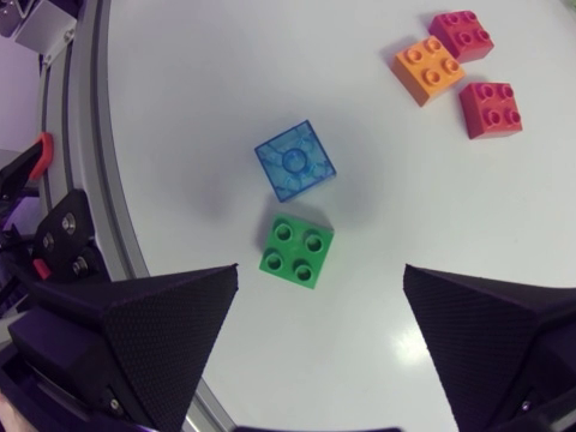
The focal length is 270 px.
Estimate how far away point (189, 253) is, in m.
0.16
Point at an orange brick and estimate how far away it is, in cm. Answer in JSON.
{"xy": [426, 70], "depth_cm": 13.4}
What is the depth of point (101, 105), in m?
0.16
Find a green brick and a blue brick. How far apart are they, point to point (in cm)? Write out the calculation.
Green brick: at (299, 241), depth ≈ 13.8 cm
Blue brick: at (293, 157), depth ≈ 13.6 cm
Gap across the image ≈ 4.3 cm
Depth gap = 13.8 - 13.6 = 0.2 cm
Total distance = √(gap across the image² + depth gap²) = √(4.3² + 0.2²) = 4.3 cm
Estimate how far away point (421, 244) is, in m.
0.15
